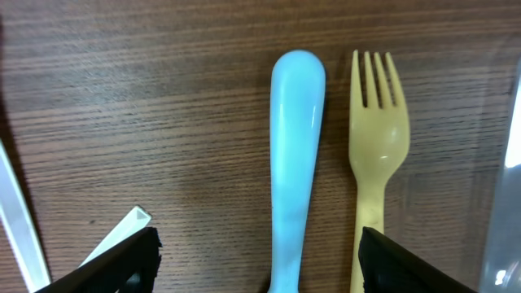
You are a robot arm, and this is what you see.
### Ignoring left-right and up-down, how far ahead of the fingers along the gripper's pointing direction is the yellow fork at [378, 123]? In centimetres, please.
3.4 centimetres.

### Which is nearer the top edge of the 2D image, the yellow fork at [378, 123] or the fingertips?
The yellow fork at [378, 123].

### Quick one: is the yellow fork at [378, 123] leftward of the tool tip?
Nope.

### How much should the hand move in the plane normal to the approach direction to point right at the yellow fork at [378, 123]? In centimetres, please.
5.1 centimetres right / 3.2 centimetres up.

